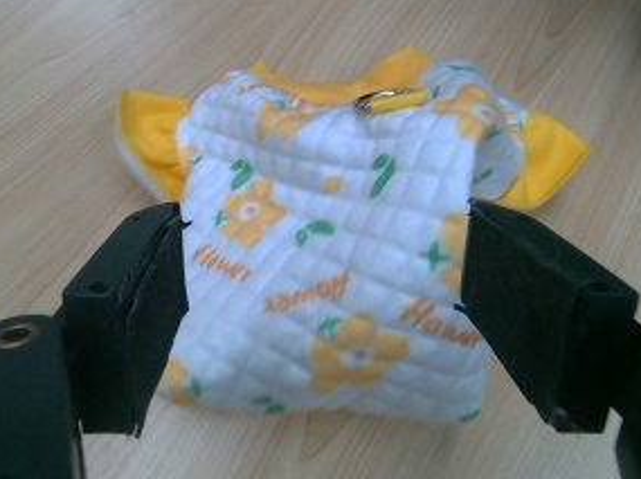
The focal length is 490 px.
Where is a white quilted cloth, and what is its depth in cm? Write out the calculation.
Pixel: (329, 190)
Opposite edges: (334, 407), (353, 109)
Apparent span = √((353 - 334)² + (407 - 109)²) = 299 px
Physical span ≈ 10.7 cm
Distance = focal length · physical span / apparent span = 490 · 10.7 / 299 = 17.5 cm
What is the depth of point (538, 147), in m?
0.230
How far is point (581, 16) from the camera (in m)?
0.297
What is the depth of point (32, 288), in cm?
21.5
